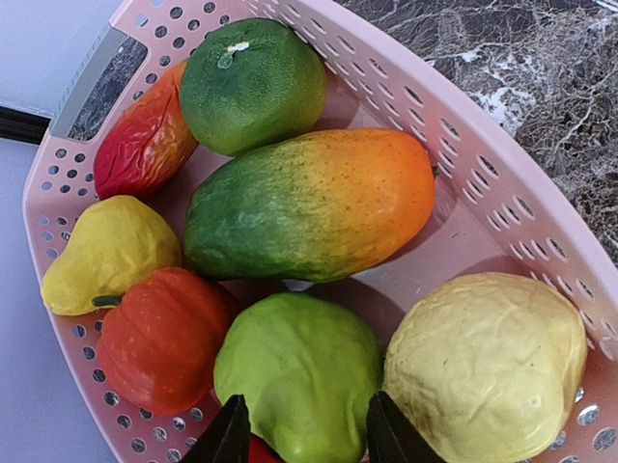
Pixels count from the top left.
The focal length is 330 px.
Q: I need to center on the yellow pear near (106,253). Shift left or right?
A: left
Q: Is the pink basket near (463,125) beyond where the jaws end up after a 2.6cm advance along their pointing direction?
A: no
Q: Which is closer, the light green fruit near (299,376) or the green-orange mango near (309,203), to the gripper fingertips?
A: light green fruit
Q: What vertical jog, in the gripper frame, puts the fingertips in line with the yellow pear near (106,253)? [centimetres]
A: up 1.4
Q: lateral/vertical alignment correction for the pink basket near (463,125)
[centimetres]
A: right 3.7 and up 8.2
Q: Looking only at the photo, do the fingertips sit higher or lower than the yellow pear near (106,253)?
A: lower
